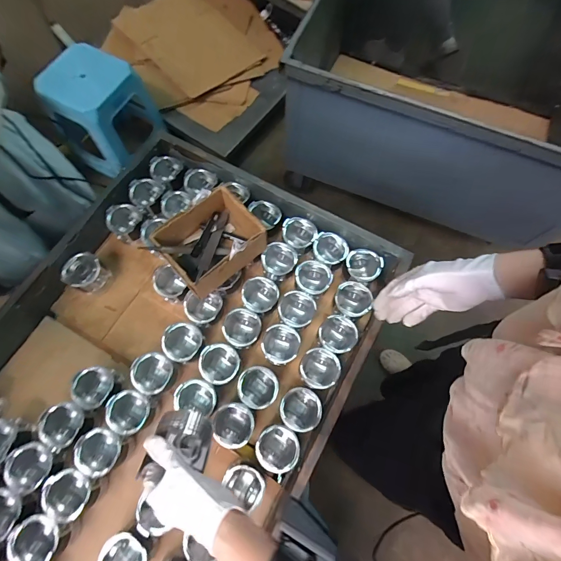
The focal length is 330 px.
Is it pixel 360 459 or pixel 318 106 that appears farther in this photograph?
pixel 318 106

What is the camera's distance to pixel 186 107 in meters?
1.467

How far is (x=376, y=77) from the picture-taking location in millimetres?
1547

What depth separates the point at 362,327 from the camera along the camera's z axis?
0.801 meters

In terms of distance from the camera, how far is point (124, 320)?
767 millimetres

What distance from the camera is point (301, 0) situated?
142.1cm

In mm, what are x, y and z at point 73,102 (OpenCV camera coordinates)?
(-706, -609, 1138)

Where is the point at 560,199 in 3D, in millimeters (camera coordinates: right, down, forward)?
(872, -252, 1039)

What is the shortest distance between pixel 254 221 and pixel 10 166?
1.576ft

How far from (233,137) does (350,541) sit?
163.5 centimetres

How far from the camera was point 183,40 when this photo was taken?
1512 millimetres

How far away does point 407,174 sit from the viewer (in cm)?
117.3

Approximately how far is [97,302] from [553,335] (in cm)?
84.7

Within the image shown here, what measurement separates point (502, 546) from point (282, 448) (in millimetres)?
555

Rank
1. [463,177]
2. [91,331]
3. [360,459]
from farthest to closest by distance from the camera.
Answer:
[463,177], [91,331], [360,459]

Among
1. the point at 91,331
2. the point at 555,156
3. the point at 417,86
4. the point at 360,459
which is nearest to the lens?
the point at 360,459

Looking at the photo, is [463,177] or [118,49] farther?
[118,49]

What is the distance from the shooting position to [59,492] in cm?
62.8

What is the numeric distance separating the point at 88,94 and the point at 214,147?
508 millimetres

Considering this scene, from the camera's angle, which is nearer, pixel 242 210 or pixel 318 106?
pixel 242 210

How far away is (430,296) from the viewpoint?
462mm

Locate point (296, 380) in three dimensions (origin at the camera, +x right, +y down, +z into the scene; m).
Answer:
(0.036, 0.227, 0.759)

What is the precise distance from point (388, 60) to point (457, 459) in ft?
6.732
